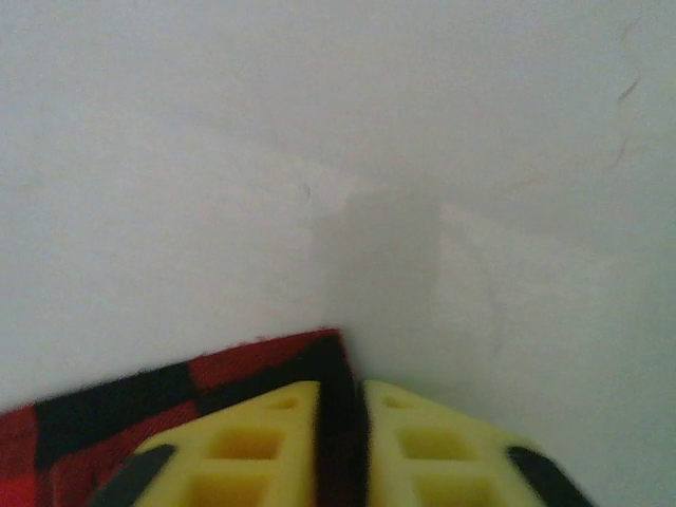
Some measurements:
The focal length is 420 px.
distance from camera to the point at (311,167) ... 94 mm
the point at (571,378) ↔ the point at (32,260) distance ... 129 mm
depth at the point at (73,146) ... 98 mm
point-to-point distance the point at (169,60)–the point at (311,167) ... 42 mm
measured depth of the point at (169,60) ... 96 mm
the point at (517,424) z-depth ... 92 mm
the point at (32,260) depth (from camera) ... 100 mm
